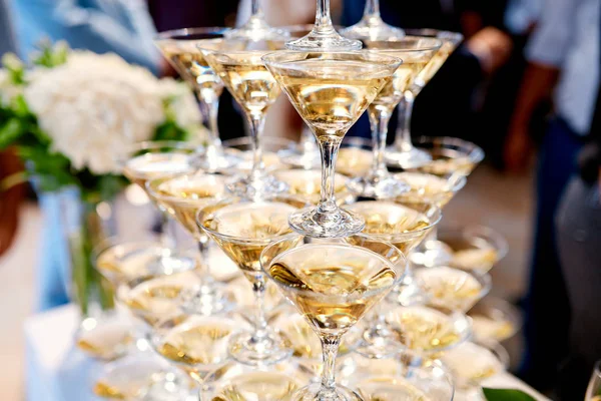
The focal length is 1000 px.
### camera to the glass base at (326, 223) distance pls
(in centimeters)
It's about 75.1 centimeters away.

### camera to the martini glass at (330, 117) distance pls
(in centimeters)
It's about 74.7 centimeters away.

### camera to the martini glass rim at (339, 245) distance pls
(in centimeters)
It's about 75.3 centimeters away.

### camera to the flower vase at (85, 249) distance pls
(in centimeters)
It's about 123.3 centimeters away.

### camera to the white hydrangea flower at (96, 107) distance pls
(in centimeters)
It's about 108.7 centimeters away.

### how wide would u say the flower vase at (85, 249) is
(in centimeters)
My estimate is 6.2 centimeters.

